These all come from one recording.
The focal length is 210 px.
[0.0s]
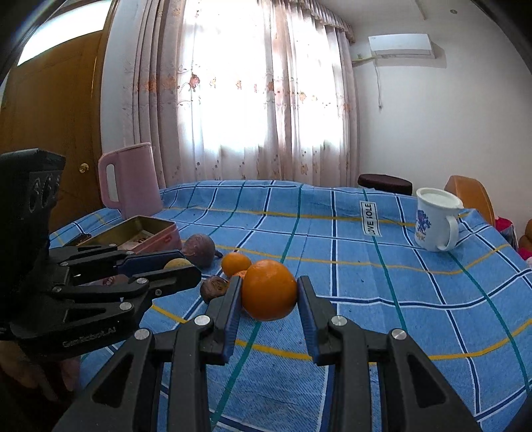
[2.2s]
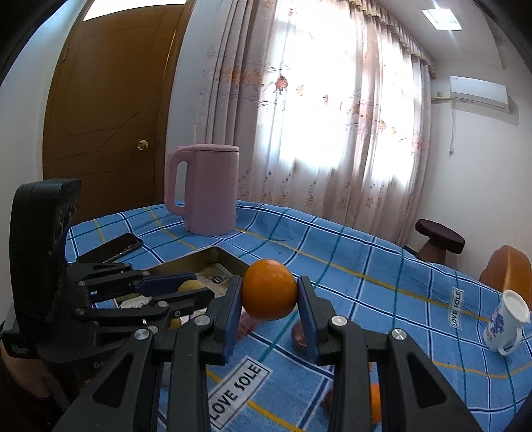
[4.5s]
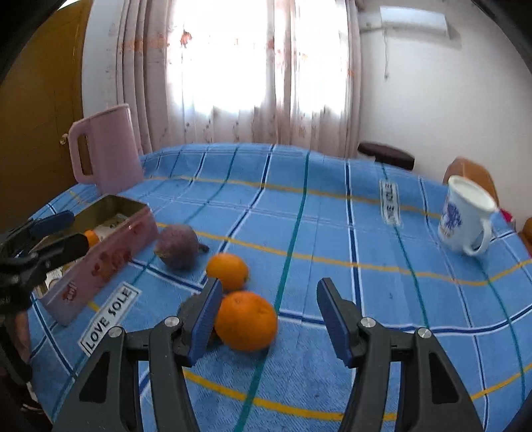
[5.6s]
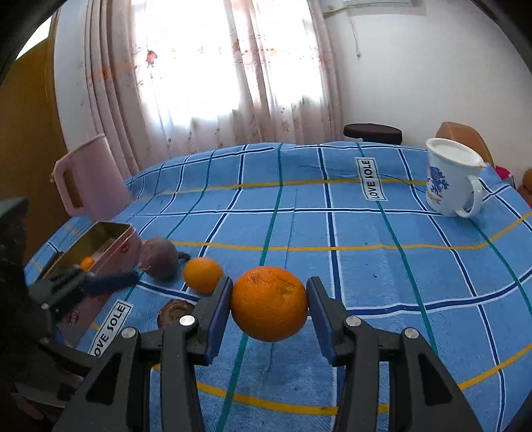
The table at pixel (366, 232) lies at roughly twenty-two centimetres from the camera.
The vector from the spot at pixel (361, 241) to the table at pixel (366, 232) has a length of two centimetres.
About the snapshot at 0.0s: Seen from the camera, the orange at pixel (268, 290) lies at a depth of eleven centimetres.
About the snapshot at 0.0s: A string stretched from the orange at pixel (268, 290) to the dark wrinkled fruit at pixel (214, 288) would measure twelve centimetres.
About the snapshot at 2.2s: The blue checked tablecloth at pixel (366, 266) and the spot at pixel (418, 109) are two hundred twenty centimetres apart.
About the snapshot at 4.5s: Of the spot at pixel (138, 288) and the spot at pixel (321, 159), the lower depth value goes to the spot at pixel (138, 288).
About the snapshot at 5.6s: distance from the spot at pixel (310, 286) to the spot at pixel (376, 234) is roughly fifteen centimetres
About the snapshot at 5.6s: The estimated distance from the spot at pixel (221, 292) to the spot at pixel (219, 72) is one hundred forty-three centimetres.
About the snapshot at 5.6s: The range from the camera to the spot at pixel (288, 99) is one hundred fifty-one centimetres.
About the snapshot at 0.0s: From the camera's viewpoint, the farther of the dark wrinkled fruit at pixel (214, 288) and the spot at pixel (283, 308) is the dark wrinkled fruit at pixel (214, 288).
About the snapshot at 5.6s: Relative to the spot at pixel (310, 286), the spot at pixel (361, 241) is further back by ten centimetres.
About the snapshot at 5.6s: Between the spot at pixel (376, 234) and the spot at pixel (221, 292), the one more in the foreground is the spot at pixel (221, 292).
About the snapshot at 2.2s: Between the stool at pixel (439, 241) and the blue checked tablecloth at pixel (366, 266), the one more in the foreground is the blue checked tablecloth.
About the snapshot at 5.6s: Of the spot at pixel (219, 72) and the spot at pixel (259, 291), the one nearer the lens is the spot at pixel (259, 291).
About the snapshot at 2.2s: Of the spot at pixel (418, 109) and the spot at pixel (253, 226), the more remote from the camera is the spot at pixel (418, 109).
